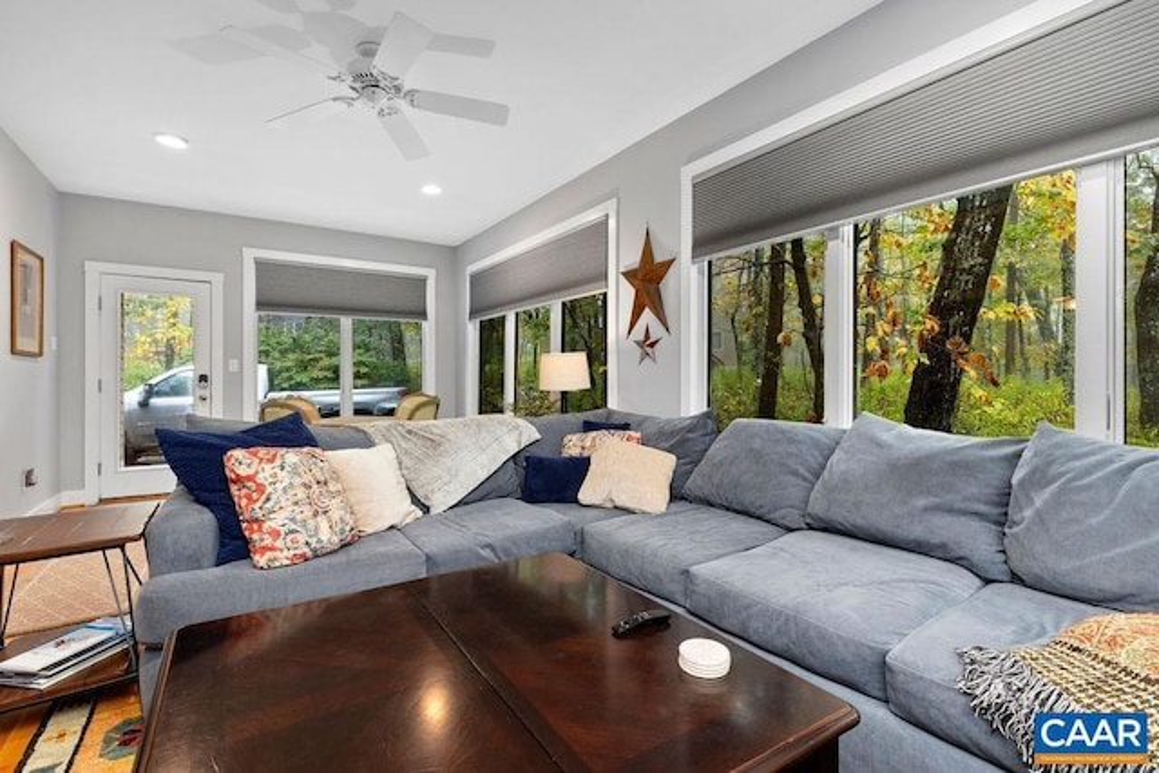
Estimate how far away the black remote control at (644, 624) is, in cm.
130.1
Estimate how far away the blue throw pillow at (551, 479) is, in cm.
285.1
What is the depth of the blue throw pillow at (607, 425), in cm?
326.0
